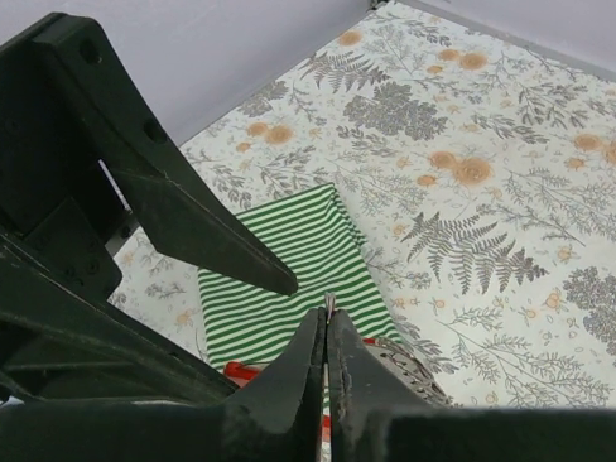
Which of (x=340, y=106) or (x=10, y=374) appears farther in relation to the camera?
(x=340, y=106)

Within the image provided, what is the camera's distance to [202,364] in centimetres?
16.3

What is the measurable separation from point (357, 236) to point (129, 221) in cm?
36.6

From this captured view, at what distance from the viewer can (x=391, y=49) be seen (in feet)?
2.58

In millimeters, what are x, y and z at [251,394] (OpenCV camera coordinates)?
(-10, 28, 83)

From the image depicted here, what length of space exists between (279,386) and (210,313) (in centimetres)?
47.8

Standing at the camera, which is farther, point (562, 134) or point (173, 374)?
point (562, 134)

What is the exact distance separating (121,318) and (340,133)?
57.4 cm

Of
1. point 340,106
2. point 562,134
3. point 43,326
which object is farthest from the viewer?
point 340,106

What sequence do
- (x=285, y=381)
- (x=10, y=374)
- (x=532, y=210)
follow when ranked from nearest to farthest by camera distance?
(x=285, y=381)
(x=10, y=374)
(x=532, y=210)

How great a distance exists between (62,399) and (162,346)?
57 mm

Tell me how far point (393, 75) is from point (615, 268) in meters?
0.42

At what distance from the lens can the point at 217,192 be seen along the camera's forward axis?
68.2 centimetres

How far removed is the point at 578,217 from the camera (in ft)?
1.72

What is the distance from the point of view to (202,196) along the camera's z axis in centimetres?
18.5

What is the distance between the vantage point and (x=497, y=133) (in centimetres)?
62.7

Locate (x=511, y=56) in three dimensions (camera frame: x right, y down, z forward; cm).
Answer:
(29.5, -25.3, 71.1)

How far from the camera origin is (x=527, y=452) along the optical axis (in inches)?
1.22

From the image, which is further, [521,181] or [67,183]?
[521,181]

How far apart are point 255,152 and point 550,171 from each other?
38.9cm

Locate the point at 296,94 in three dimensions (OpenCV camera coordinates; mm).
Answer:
(-18, -210, 775)

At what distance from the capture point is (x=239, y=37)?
0.81m

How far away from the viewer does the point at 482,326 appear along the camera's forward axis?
47.4cm
